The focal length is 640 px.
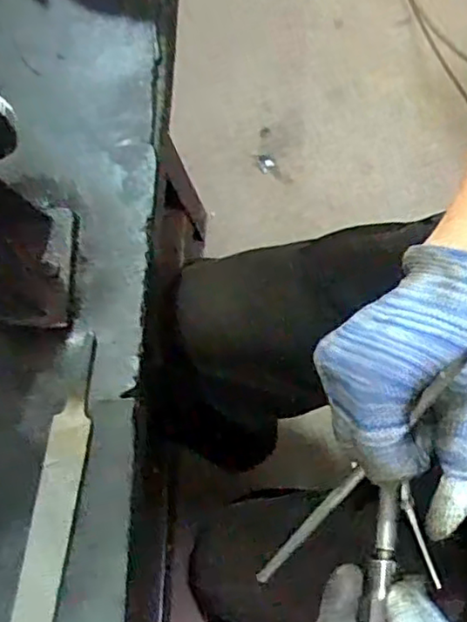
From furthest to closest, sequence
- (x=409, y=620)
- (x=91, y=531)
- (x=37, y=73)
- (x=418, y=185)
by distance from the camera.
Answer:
(x=418, y=185)
(x=37, y=73)
(x=91, y=531)
(x=409, y=620)

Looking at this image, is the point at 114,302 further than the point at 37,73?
No

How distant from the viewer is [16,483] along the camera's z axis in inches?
16.07

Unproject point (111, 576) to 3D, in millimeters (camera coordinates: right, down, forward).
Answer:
(-73, 161, 389)

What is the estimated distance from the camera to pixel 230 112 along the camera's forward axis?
3.762ft

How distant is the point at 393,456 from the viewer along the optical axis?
25.2 centimetres

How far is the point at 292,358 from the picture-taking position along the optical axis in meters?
0.549

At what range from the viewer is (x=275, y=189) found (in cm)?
112.1

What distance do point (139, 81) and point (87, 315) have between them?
7.06 inches

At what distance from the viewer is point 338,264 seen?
541 mm

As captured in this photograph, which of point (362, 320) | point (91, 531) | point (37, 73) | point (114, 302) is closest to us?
point (362, 320)

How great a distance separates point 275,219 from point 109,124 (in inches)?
24.86

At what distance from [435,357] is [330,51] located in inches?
41.62

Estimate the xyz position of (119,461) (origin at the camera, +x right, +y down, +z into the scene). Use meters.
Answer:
(-0.069, 0.094, 0.406)

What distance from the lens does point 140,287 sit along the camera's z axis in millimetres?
443

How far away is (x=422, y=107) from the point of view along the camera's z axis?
1.123 meters

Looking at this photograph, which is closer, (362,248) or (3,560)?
(3,560)

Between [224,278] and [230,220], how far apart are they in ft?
1.873

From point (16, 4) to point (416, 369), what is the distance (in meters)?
0.443

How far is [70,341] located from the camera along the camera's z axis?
0.434 meters

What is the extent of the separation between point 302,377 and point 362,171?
65.0 cm

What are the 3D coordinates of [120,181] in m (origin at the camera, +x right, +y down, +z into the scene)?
(-0.076, -0.088, 0.476)

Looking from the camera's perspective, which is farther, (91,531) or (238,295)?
(238,295)
